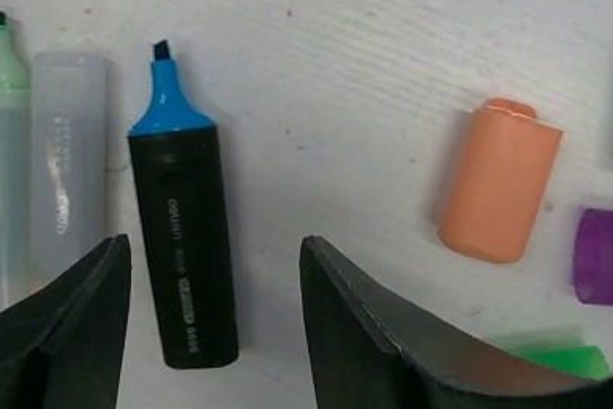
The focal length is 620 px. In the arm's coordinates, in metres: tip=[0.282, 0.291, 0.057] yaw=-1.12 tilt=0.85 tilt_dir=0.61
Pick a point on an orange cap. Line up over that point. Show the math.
Orange cap: at (511, 150)
Spot straight below the gripper: (240, 205)
Error right in the image ≈ 0.074 m
Error up in the image ≈ 0.018 m
Image right, in the arm's axes = (cos(yaw), sin(yaw)) = (cos(-1.12), sin(-1.12)) = (0.436, -0.900)
Image up, in the arm's axes = (-sin(yaw), cos(yaw)) = (0.900, 0.436)
Move = error right × image right + error up × image up = 0.074 × (0.436, -0.900) + 0.018 × (0.900, 0.436) = (0.048, -0.059) m
Goal = tip + move = (0.282, 0.291) + (0.048, -0.059) = (0.330, 0.232) m
Length of the move = √(0.048² + (-0.059)²) = 0.076 m
Lined up to begin with (within 0.02 m)? 0.076 ≥ 0.02, so no
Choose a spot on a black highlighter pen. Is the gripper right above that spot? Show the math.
Black highlighter pen: at (172, 142)
Spot straight below the gripper: (240, 205)
Error right in the image ≈ -0.018 m
Error up in the image ≈ 0.020 m
Image right, in the arm's axes = (cos(yaw), sin(yaw)) = (cos(-1.12), sin(-1.12)) = (0.436, -0.900)
Image up, in the arm's axes = (-sin(yaw), cos(yaw)) = (0.900, 0.436)
Move = error right × image right + error up × image up = -0.018 × (0.436, -0.900) + 0.020 × (0.900, 0.436) = (0.010, 0.025) m
Goal = tip + move = (0.282, 0.291) + (0.010, 0.025) = (0.292, 0.316) m
Length of the move = √(0.010² + 0.025²) = 0.027 m
Lined up (within 0.02 m)? 0.027 ≥ 0.02, so no
